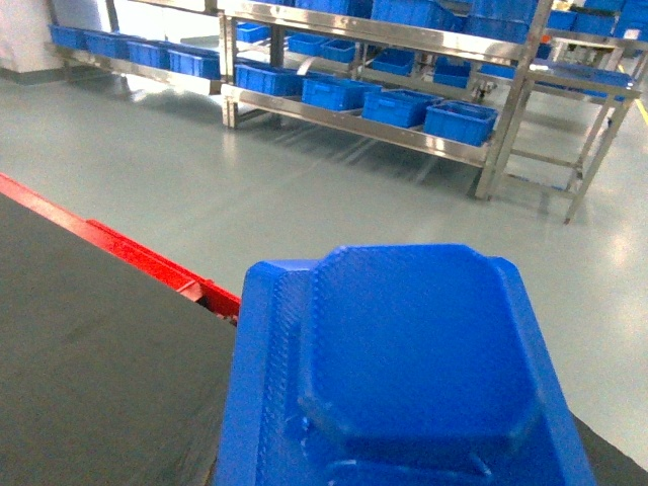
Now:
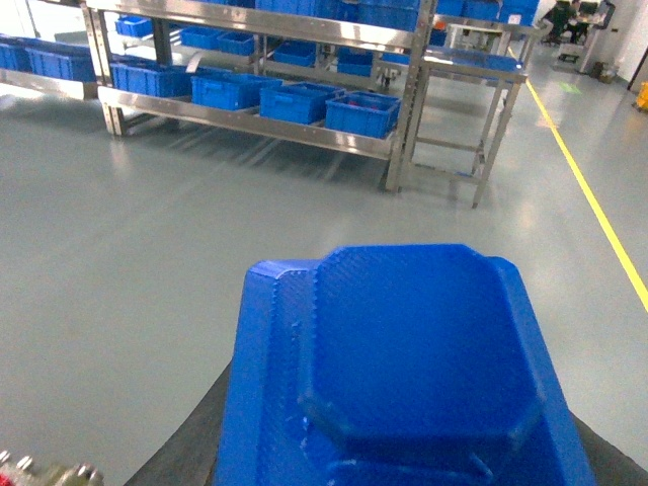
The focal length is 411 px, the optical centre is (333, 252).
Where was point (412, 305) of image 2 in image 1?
on the gripper
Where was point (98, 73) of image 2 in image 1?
[223, 72]
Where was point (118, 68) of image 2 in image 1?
[242, 68]
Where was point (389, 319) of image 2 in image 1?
on the gripper
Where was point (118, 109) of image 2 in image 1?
[235, 105]
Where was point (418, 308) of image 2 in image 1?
on the gripper
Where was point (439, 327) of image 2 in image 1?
on the gripper
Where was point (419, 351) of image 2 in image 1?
on the gripper
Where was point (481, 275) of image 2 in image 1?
on the gripper
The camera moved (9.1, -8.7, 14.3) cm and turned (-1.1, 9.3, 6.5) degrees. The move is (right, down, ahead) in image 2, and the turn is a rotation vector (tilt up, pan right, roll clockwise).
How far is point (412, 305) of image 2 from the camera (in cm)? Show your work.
In image 1: it moves with the camera, so can't triangulate
Estimated depth ~ 6.4 cm
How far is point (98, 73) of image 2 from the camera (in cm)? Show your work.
In image 1: (223, 72)
Lens distortion: small
With the camera's turn undone = (223, 72) rotated by (1.1, -9.3, -6.5) degrees = (124, 69)
Shift in x = 124 - 98 = 26 px
Pixels from centre = 124 - 333 = -209 px
Depth = (focal length * move right - pixels from centre * move ahead) / shift = (411 * 9.1 - (-209) * 14.3) / 26 = (3740.1 - (-2988.7)) / 26 = 6728.8 / 26 = 258.8 cm
